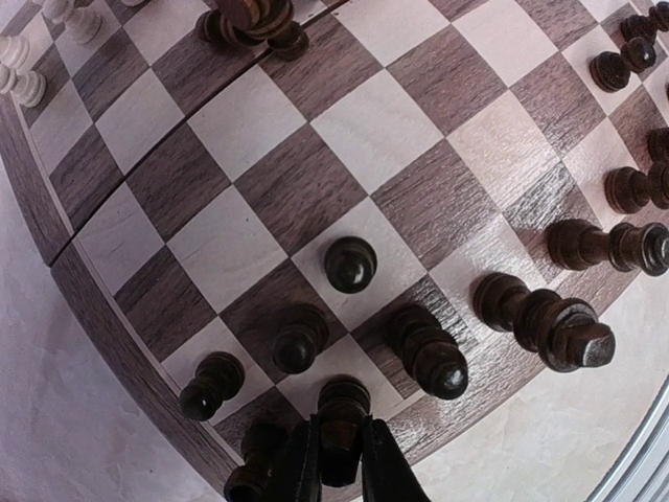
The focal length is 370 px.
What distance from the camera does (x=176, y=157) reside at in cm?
11.3

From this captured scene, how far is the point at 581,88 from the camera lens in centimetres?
10.5

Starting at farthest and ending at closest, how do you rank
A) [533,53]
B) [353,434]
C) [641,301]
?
1. [641,301]
2. [533,53]
3. [353,434]

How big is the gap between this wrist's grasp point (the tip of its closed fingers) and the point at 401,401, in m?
0.029

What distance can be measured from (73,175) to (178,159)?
4.9cm

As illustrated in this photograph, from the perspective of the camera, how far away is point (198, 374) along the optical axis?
103mm

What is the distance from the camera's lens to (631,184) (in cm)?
9.4

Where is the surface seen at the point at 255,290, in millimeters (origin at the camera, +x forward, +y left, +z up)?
(114, 25, -12)

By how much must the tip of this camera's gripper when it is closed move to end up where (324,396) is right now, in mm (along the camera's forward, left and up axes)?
(14, 5, 6)

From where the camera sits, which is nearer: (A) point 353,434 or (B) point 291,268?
(A) point 353,434

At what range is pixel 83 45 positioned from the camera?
0.373 ft

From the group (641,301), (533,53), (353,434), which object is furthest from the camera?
(641,301)

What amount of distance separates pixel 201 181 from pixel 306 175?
3.5 cm

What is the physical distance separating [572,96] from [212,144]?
12.6 cm

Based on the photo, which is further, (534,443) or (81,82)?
(534,443)

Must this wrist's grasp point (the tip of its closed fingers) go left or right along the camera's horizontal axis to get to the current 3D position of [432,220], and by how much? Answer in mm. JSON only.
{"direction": "right", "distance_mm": 28}

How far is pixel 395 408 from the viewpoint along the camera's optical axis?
11.4 cm

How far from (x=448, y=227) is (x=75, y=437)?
21.3 centimetres

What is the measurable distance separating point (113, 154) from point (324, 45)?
84mm

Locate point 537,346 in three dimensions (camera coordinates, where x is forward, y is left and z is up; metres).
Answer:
(0.070, -0.043, -0.020)

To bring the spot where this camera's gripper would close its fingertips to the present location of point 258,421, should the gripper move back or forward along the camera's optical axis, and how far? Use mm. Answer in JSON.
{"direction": "forward", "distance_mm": 22}

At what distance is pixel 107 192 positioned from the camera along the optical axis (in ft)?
0.377

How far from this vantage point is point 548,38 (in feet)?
0.342

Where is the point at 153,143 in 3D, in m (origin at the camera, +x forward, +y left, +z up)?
(0.113, 0.063, 0.037)

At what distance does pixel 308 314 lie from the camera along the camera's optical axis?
109 mm

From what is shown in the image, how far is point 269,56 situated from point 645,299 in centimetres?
19.1

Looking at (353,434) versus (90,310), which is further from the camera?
(90,310)
